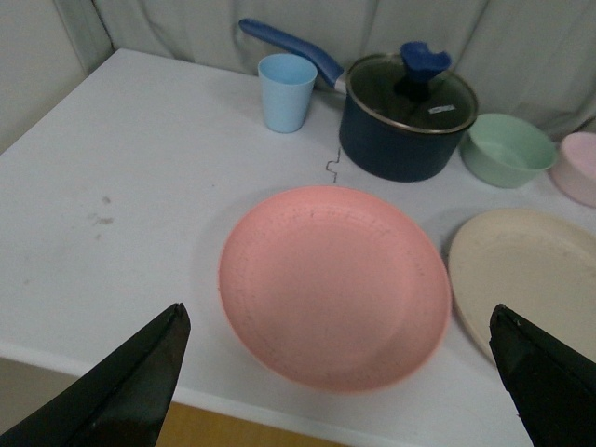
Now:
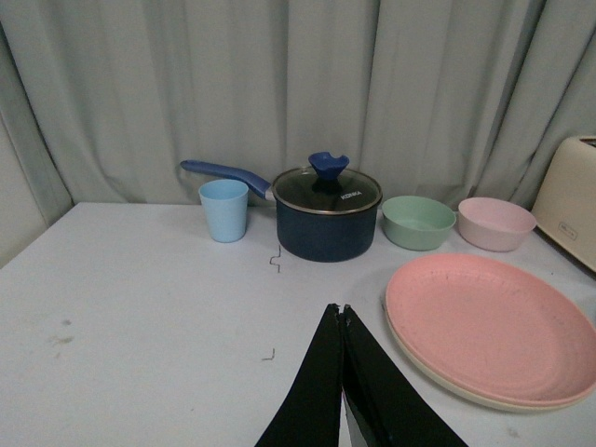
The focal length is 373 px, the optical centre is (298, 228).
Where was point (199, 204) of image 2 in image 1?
[255, 76]
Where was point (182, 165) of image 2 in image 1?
[240, 24]
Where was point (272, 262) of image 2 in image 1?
[329, 167]
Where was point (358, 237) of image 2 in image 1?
[432, 161]
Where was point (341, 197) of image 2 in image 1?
[428, 110]
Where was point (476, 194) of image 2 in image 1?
[587, 127]
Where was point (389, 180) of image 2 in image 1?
[488, 89]
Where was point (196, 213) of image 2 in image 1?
[249, 87]
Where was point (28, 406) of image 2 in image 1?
[71, 285]
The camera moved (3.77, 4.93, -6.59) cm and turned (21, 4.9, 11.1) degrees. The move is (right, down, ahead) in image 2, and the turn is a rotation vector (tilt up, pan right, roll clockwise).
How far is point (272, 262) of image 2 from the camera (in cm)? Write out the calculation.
Match in image 1: (329, 167)
Lens distortion: small
With the camera's turn undone = (329, 167) rotated by (-21, -4.9, -11.1) degrees = (298, 303)
Disparity in y = 303 − 262 = 41 px
Pixels from centre = 303 − 228 = 75 px
Depth = (focal length × move down − pixels from centre × move ahead) / disparity = (373 × 4.93 − 75 × (-6.59)) / 41 = (1838.89 − (-494.25)) / 41 = 2333.14 / 41 = 56.9 cm
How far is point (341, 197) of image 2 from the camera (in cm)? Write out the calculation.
Match in image 1: (428, 110)
Lens distortion: small
With the camera's turn undone = (428, 110) rotated by (-21, -4.9, -11.1) degrees = (377, 233)
Disparity in x = 377 − 341 = 36 px
Pixels from centre = 377 − 298 = 79 px
Depth = (focal length × move right − pixels from centre × move ahead) / disparity = (373 × 3.77 − 79 × (-6.59)) / 36 = (1406.21 − (-520.61)) / 36 = 1926.82 / 36 = 53.5 cm
